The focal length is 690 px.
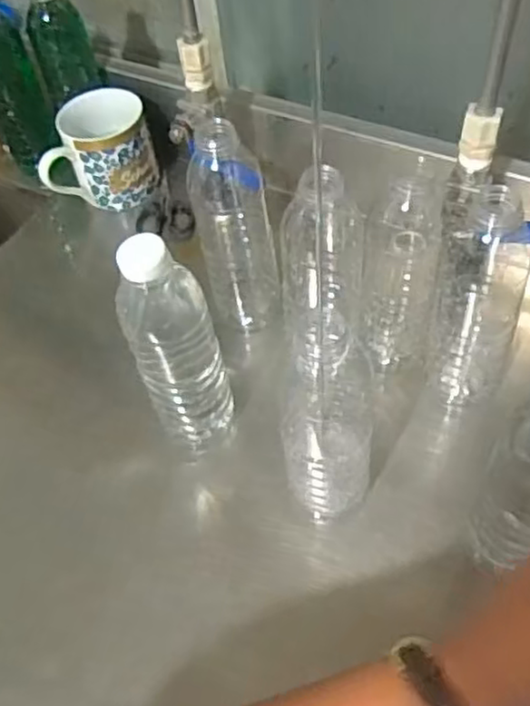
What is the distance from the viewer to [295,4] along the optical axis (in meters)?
0.684

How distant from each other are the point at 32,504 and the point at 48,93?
43.0cm

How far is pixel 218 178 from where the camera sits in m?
0.512

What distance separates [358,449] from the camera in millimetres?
526

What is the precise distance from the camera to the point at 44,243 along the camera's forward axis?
713 mm

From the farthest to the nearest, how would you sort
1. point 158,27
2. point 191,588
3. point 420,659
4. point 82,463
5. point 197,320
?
point 158,27
point 82,463
point 191,588
point 197,320
point 420,659

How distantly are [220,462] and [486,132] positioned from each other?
0.328 meters

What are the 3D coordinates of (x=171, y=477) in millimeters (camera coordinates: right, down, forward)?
(-76, 102, 573)

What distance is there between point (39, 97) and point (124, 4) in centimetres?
19.3

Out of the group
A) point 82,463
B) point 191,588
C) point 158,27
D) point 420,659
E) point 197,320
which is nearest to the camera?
point 420,659

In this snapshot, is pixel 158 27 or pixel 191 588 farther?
pixel 158 27

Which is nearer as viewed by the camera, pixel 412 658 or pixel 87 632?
pixel 412 658

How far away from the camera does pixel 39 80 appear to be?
2.355 ft

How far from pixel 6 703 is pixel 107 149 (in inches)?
19.26

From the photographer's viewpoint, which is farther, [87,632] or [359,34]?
[359,34]

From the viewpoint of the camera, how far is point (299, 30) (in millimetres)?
701

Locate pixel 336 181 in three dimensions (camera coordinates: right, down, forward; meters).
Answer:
(0.047, -0.114, 0.453)

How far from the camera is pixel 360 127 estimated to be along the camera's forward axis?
0.626 metres

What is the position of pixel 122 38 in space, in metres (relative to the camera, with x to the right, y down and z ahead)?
(-0.184, -0.406, 0.867)

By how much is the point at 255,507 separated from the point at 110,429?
0.498ft

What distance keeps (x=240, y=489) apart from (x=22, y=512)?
195mm

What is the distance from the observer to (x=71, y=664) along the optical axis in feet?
1.670

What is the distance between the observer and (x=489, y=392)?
1.908 feet
